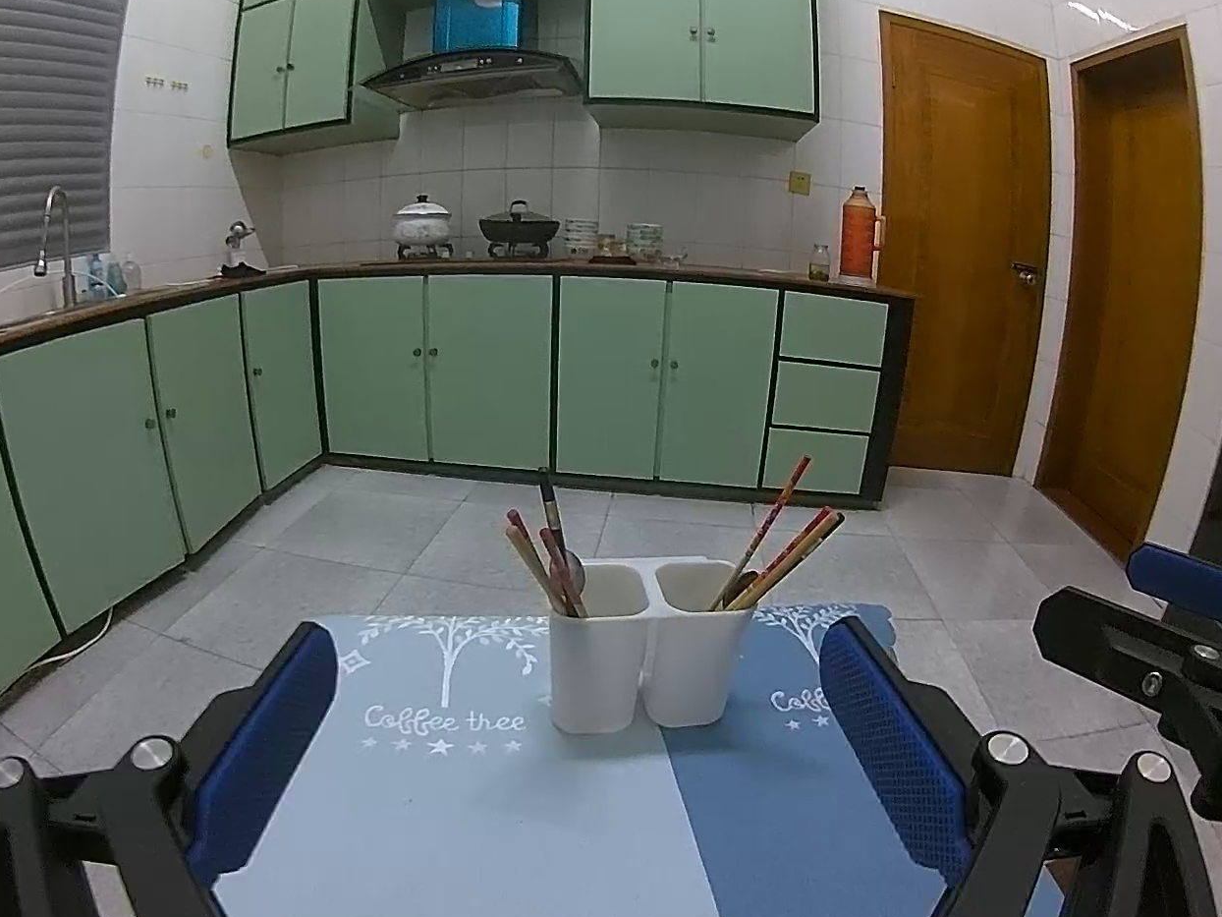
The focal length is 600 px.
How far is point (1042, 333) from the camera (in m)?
2.153
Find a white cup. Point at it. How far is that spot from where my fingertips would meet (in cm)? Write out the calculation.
Where the fingertips would meet: pixel (576, 607), depth ~ 13.1 cm
White cup: pixel (596, 658), depth ~ 40.9 cm
Forward = object depth - fingertip depth = 40.9 - 13.1 = 27.8 cm
Right of the fingertips ~ 1.4 cm
Down from the fingertips ~ 11.2 cm
Distance = sqrt(forward**2 + right**2 + down**2) = sqrt(27.8**2 + 1.4**2 + 11.2**2) = 30.0 cm
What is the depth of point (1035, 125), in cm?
183.5
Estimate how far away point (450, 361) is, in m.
2.090
